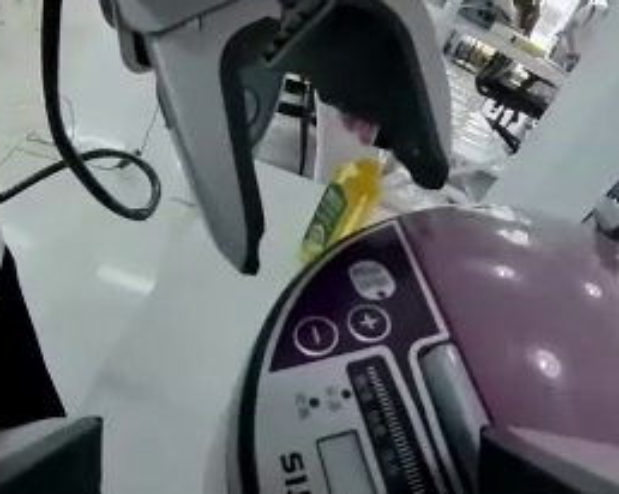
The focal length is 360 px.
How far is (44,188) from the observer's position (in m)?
1.301

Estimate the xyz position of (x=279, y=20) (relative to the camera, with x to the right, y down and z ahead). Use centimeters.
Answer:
(-1.0, -8.2, 11.8)

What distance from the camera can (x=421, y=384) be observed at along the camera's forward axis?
0.372 feet

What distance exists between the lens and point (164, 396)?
0.946ft

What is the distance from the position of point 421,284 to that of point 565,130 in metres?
1.135

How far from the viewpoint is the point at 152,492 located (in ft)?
0.760

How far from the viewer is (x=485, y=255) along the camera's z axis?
0.159 meters

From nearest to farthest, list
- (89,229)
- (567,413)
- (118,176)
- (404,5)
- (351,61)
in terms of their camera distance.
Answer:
(567,413) → (404,5) → (351,61) → (89,229) → (118,176)

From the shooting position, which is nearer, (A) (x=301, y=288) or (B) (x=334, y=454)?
(B) (x=334, y=454)

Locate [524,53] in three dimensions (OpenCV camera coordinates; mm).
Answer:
(791, -703, 1135)

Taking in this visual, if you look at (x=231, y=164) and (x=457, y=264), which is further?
(x=457, y=264)

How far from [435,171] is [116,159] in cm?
173.0

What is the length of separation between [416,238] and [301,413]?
0.098m

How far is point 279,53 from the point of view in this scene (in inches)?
6.79

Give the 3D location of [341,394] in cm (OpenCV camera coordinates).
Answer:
(1.1, 4.8, 11.1)

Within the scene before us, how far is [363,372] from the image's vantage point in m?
0.116

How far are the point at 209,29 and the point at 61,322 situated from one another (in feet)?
4.009

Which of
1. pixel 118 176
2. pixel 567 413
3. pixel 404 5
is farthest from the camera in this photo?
pixel 118 176

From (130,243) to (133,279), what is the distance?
0.167 meters

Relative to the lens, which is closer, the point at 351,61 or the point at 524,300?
the point at 524,300

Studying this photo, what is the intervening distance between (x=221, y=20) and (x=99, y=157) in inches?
68.27

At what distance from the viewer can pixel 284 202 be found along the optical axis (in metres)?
0.523

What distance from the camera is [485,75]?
2.306 m
